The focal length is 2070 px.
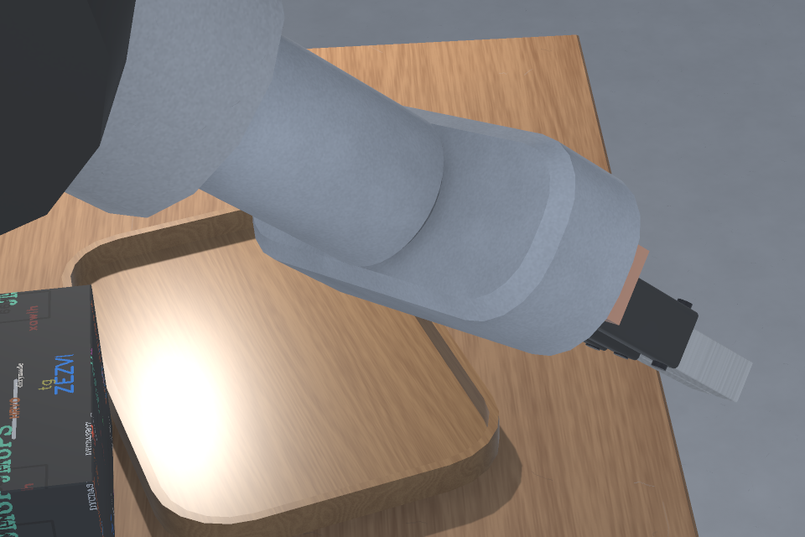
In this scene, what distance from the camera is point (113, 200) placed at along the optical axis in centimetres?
46.7

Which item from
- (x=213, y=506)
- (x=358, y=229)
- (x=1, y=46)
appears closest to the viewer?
(x=1, y=46)

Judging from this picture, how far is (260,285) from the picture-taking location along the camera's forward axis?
124.9cm

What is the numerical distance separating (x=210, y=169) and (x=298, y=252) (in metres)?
0.094

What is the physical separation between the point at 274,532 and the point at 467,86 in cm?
47.0

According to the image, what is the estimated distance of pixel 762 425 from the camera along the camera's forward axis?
2072mm

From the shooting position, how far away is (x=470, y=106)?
141.7 centimetres

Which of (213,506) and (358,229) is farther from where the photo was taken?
(213,506)

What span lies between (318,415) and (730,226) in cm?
129.3

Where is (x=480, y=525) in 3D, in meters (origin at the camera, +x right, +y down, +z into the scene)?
(0.041, 0.134, 1.074)

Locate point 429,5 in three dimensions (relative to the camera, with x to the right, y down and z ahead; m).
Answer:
(0.037, -0.358, 2.816)

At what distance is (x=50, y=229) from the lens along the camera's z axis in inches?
51.62

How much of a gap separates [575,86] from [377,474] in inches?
16.85

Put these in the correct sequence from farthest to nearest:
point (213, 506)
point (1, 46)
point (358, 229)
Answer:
1. point (213, 506)
2. point (358, 229)
3. point (1, 46)

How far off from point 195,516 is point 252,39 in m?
0.633

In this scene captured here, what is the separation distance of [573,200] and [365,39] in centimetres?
227.5

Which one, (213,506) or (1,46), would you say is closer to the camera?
(1,46)

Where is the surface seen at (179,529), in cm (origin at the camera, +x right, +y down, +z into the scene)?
(-11.5, 13.4, 106.7)

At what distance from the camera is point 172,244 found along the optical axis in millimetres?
1285

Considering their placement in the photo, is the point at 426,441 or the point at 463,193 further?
the point at 426,441

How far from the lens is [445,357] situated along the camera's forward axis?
1179mm

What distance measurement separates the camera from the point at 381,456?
111.7cm

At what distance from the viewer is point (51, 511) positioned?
0.969m
